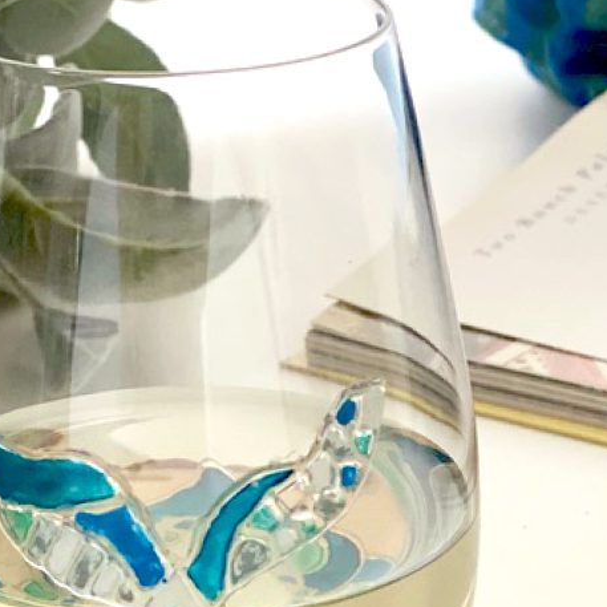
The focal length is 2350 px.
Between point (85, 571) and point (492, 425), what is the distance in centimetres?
36

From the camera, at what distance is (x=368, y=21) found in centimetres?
53

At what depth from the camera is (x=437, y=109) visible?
3.82ft

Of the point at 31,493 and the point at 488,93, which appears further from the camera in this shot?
the point at 488,93

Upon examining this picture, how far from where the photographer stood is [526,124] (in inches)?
45.2

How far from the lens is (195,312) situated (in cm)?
49

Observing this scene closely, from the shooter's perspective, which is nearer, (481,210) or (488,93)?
(481,210)

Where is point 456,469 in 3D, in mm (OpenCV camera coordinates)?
(34, 37, 528)

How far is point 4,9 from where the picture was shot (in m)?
0.53

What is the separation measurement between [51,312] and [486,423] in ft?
1.22

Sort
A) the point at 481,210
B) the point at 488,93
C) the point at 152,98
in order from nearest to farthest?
the point at 152,98, the point at 481,210, the point at 488,93

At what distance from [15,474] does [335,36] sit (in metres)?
0.13

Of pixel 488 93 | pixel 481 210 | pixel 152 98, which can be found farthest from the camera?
pixel 488 93

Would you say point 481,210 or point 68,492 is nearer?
point 68,492

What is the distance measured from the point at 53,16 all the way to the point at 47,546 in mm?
130

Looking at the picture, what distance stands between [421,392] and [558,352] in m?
0.35

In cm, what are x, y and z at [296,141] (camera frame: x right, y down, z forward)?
(0, -3, 50)

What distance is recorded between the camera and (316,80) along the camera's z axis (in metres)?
0.49

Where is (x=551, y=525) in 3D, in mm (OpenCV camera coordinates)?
(81, 72, 765)

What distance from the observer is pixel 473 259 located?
94 centimetres

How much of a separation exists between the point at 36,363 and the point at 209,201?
5cm

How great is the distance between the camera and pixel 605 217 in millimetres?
961

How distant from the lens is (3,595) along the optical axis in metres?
0.50
